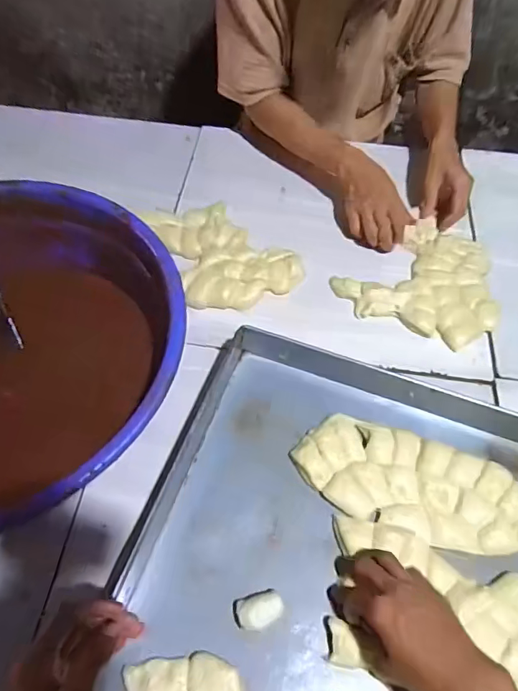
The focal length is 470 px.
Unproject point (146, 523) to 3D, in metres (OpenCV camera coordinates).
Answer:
(-0.124, 0.196, 0.522)

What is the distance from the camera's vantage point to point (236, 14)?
0.742m

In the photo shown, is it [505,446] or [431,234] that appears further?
[431,234]

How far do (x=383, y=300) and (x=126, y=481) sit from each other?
42.3cm

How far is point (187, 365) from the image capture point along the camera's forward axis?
627 mm

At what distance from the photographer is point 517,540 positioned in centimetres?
52.2

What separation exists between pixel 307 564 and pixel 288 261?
41.6 centimetres

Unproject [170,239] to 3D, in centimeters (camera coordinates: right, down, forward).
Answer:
(-13.8, -16.5, 74.4)

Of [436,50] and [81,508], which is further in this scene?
[436,50]

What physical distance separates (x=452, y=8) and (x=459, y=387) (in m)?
0.619

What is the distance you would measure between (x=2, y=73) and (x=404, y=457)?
4.083ft

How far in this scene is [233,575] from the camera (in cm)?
50.6

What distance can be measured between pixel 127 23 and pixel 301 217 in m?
0.720

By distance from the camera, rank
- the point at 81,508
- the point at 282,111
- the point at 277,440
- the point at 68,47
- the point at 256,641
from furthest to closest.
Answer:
the point at 68,47
the point at 282,111
the point at 277,440
the point at 81,508
the point at 256,641

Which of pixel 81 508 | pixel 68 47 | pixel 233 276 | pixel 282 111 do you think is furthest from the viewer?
pixel 68 47

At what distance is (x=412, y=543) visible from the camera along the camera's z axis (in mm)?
516

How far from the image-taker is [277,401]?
0.622 meters

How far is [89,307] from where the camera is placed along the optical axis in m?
0.608

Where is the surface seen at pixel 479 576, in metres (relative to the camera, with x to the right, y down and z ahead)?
(0.237, 0.249, 0.511)

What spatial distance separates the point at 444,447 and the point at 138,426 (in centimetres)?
36.6

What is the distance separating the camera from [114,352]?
61.7 cm

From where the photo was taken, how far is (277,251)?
739mm

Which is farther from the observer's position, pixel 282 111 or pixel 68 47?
pixel 68 47
